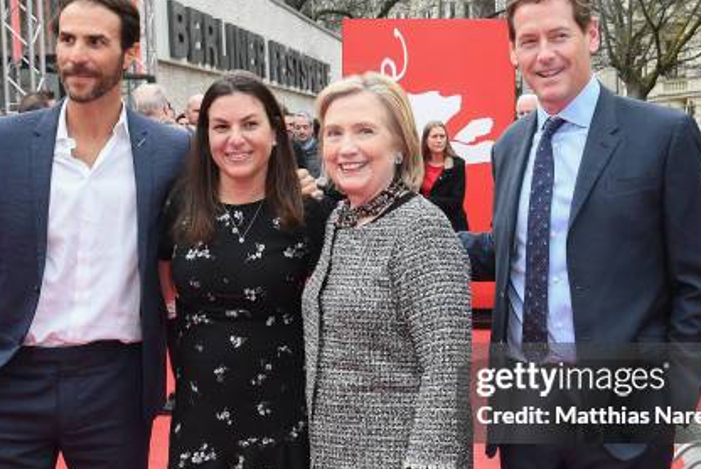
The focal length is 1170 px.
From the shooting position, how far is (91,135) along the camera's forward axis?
129 inches

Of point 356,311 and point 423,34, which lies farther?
point 423,34

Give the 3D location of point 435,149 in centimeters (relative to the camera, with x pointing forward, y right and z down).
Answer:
(903, 66, -66)

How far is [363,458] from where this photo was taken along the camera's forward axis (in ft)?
9.15

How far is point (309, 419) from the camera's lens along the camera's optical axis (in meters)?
2.94

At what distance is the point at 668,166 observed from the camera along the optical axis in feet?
8.78

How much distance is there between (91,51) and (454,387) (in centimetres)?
133

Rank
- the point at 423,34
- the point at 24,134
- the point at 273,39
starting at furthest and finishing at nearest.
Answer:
the point at 273,39 > the point at 423,34 > the point at 24,134

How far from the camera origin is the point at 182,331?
10.3 feet

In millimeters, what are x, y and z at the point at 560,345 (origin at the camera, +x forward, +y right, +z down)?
(2762, 499, 262)

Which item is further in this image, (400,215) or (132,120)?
(132,120)

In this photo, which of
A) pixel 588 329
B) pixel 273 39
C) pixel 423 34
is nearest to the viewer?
pixel 588 329

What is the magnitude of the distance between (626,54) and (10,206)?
2540 cm

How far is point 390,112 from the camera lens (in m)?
2.83

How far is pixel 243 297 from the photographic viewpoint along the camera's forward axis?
9.91 ft

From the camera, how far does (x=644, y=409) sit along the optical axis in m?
2.76

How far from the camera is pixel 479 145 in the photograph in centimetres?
1024

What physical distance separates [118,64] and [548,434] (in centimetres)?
153

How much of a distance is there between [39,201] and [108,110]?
0.34 m

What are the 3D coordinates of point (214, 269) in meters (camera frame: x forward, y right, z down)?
(3.03, -0.35, 0.09)

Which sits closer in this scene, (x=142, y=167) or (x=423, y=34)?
(x=142, y=167)

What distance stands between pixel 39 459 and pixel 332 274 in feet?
3.33

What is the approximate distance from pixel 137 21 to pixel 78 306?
809 millimetres
